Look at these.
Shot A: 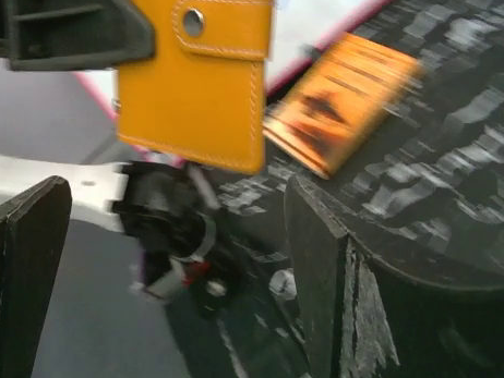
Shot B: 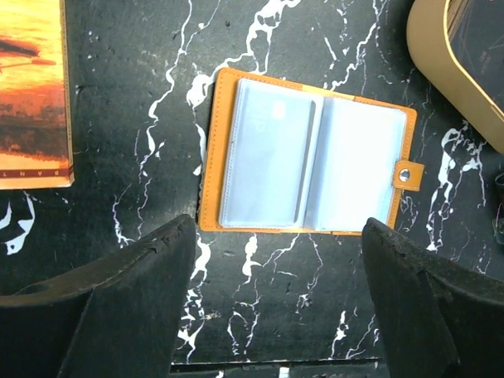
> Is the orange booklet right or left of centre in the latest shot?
left
